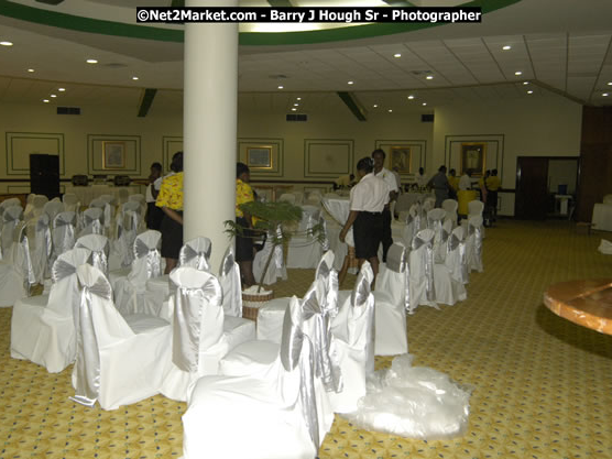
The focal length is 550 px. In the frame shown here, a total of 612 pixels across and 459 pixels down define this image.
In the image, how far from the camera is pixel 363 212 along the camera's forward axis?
6.16 m

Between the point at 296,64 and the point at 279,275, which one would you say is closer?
the point at 279,275

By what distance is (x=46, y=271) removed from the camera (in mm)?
6856

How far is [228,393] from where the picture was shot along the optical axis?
107 inches

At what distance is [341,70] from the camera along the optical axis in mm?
11639

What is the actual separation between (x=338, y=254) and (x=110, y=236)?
3.62 meters

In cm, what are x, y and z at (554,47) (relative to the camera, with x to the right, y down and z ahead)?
(407, -298, 915)

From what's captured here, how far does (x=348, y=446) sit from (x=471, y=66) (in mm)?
9523

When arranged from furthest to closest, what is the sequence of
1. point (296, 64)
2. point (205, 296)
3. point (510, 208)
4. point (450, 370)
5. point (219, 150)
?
point (510, 208) → point (296, 64) → point (219, 150) → point (450, 370) → point (205, 296)

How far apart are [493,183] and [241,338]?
13570 millimetres

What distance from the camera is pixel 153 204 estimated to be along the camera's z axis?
322 inches

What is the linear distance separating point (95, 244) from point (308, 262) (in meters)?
4.46

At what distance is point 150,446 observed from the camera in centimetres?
312

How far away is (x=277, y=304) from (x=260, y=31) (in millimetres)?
6243

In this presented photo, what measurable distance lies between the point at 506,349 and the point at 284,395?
299 cm

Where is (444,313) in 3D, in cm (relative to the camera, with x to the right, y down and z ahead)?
(154, 93, 620)

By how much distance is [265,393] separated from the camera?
109 inches

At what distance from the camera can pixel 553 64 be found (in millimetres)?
10605

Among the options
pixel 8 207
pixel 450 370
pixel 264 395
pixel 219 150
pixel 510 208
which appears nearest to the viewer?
pixel 264 395

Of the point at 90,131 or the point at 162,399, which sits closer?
the point at 162,399

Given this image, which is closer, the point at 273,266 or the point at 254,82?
the point at 273,266

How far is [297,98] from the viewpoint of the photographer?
17.2 metres

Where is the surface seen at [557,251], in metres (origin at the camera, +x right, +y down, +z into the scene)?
(5.02, 0.44, 11.14)
